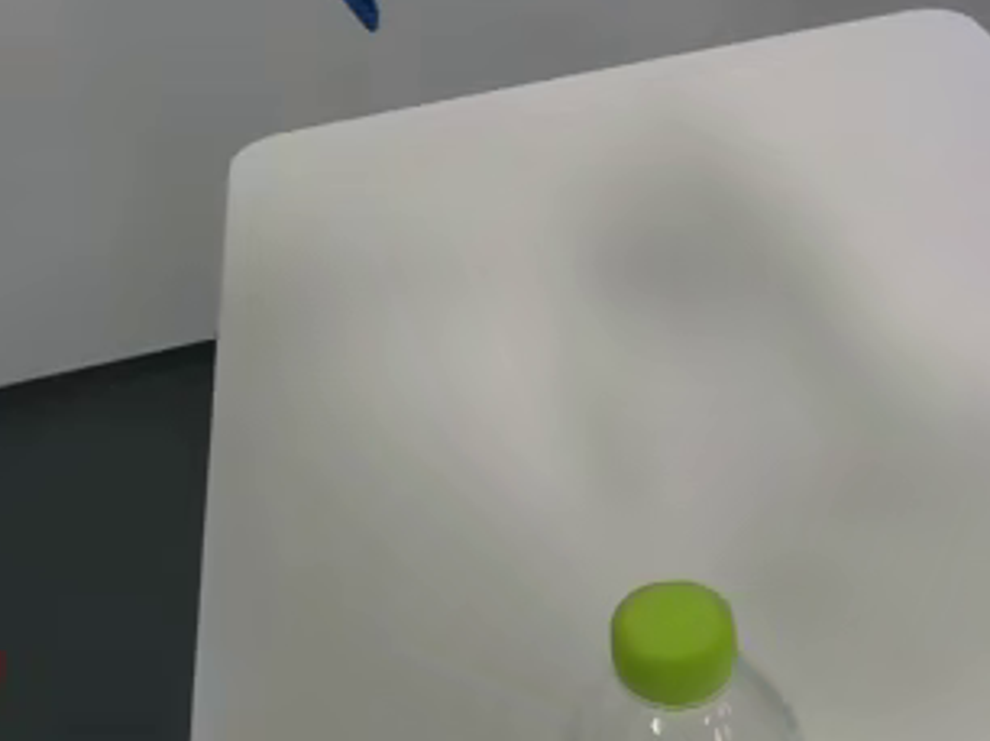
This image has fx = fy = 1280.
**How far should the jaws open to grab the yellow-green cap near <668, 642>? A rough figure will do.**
Roughly 3 cm.

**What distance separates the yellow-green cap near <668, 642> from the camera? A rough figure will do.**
Roughly 31 cm.

